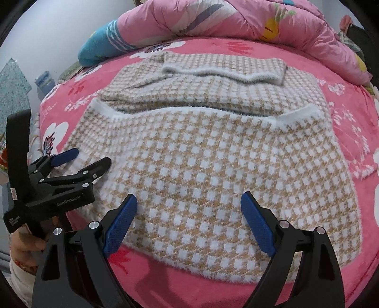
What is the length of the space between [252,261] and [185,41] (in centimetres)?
66.2

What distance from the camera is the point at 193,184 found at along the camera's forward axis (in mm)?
126

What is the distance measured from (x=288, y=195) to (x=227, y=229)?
0.241ft

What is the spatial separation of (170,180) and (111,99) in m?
0.208

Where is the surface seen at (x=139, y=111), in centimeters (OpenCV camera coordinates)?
(-7.8, -7.4, 22.0)

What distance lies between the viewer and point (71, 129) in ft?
0.862

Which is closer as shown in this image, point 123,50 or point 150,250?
point 150,250

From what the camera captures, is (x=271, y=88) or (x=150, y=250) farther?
(x=271, y=88)

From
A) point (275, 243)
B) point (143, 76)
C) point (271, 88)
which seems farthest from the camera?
point (143, 76)

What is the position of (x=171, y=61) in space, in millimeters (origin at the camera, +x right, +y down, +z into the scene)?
(-33, -196, 252)

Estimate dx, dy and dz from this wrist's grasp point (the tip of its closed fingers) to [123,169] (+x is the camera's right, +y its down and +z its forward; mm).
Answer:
(-67, -24, 10)

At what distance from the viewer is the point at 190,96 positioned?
169 mm

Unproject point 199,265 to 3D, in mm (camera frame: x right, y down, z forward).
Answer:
(9, 87, 92)

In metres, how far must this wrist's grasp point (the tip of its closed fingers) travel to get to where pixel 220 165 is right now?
0.041

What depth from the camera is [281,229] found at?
62 millimetres

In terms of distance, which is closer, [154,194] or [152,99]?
[154,194]

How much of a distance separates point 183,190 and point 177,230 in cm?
3.5

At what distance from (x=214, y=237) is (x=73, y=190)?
131mm

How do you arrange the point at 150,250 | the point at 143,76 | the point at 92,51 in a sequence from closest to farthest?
the point at 150,250, the point at 143,76, the point at 92,51

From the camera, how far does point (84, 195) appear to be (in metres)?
0.107

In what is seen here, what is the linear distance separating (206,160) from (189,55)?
257mm

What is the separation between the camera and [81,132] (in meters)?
0.213

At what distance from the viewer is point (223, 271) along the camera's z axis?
0.087 meters

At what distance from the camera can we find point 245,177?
0.130 metres

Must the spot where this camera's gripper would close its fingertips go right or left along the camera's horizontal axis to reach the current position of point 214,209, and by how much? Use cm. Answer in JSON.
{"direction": "right", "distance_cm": 2.2}

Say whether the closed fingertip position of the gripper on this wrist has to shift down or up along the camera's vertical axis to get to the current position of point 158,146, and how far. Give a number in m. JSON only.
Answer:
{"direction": "up", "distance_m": 0.047}

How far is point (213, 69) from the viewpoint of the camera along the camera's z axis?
0.201 metres
